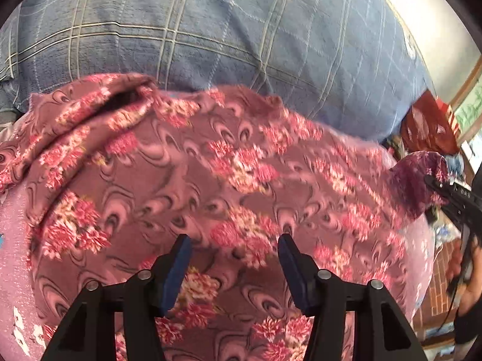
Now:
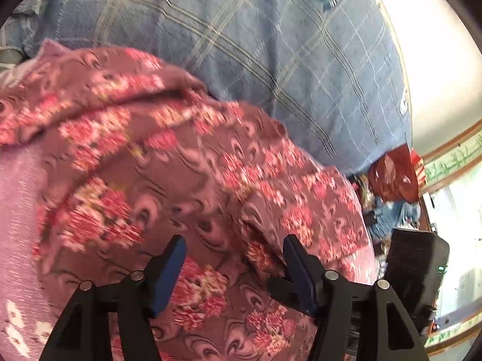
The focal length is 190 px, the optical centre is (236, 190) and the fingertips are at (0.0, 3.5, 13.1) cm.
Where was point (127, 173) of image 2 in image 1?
[96, 182]
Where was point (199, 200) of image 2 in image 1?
[166, 195]
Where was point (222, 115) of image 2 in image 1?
[196, 103]
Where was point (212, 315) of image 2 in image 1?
[194, 327]
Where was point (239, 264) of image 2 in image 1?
[232, 261]
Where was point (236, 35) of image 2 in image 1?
[195, 26]
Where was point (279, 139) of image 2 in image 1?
[277, 112]
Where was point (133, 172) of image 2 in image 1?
[100, 180]
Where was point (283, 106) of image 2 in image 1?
[279, 81]
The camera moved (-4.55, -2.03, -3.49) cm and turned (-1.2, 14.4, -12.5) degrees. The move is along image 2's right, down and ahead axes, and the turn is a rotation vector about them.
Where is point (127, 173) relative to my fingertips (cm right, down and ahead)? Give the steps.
Same point in image 1: (96, 182)
Lens distortion: too large to triangulate
Estimated depth ≈ 11.4 cm
Right of the camera ≈ -7.5 cm
Down from the camera ≈ -1.2 cm
Offset = (right, down, depth) - fingertips = (-7.5, -1.2, 11.4) - (0.0, 3.5, 13.1) = (-7.5, -4.7, -1.7) cm
If I closed now, would that point be between the fingertips? no
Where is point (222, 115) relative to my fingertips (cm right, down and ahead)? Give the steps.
Same point in image 1: (196, 103)
Lens distortion: small
Without the rotation = (196, 103) rotated by (1.2, -14.4, 12.5) degrees = (165, 79)
Shift in x = 165 - 222 = -57 px
Pixels from centre = 165 - 236 = -71 px
Depth = (focal length · move right - pixels from centre · move ahead) / shift = (190 · (-4.55) - (-71) · (-3.49)) / (-57) = (-864.5 - 247.79) / (-57) = -1112.29 / (-57) = 19.5 cm
Right of the camera ≈ -1.6 cm
Down from the camera ≈ -8.2 cm
Offset = (right, down, depth) - fingertips = (-1.6, -8.2, 19.5) - (0.0, 3.5, 13.1) = (-1.6, -11.7, 6.4) cm
If I closed now, would that point be between the fingertips? no
